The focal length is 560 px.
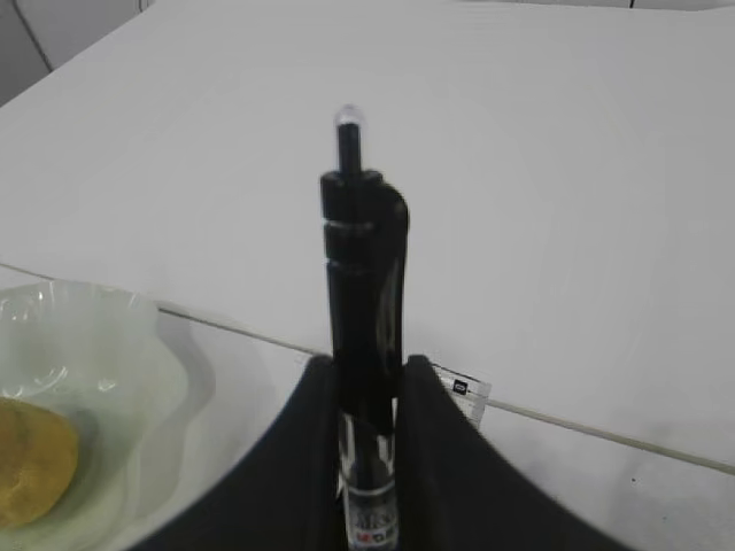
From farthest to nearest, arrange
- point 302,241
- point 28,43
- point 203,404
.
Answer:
point 28,43 → point 302,241 → point 203,404

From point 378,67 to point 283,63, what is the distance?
12.5 centimetres

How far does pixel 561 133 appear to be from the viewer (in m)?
0.524

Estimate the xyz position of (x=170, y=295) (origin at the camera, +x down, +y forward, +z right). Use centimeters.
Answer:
(3.3, 44.4, -15.6)

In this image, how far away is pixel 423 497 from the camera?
0.078m

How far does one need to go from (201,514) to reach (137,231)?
0.483 metres

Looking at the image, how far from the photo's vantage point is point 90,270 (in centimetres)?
47.8

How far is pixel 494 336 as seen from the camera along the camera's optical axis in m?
0.374

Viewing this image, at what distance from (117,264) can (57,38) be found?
0.895 meters

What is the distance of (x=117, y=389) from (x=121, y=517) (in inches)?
4.24

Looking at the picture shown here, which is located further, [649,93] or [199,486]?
[649,93]

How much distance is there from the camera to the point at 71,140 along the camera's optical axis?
64.0 cm

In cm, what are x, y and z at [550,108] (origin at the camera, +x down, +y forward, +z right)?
(-14.3, 55.6, 17.8)

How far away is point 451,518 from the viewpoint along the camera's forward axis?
0.064 meters

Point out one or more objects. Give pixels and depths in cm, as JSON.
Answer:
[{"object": "pen", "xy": [363, 264], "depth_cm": 10.1}, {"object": "plate", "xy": [109, 344], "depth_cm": 37.7}]

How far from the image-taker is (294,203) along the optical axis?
1.654 ft

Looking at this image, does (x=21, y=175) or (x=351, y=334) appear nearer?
(x=351, y=334)

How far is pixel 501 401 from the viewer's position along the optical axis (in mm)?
341
